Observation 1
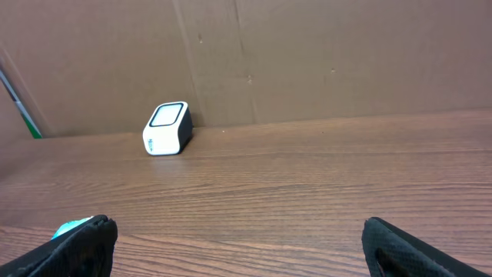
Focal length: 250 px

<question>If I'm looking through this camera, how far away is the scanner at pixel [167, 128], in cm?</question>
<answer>It's 55.8 centimeters away.</answer>
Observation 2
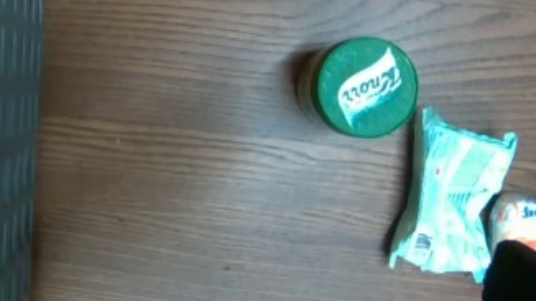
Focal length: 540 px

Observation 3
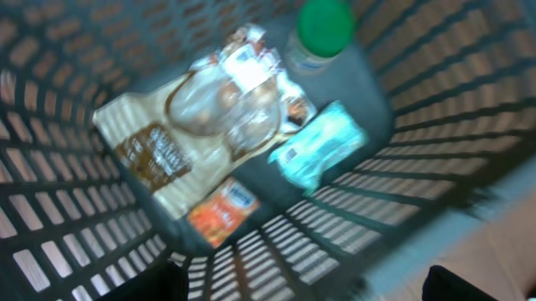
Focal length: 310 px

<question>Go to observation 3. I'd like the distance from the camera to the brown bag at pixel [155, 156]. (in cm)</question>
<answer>Around 35.6 centimeters.</answer>
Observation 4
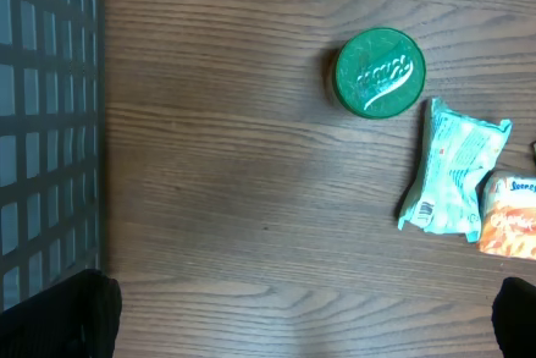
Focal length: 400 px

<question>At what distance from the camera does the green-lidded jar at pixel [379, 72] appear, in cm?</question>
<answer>About 28.0 centimeters.</answer>
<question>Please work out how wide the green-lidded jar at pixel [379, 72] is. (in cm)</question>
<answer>Somewhere near 6.6 centimeters.</answer>
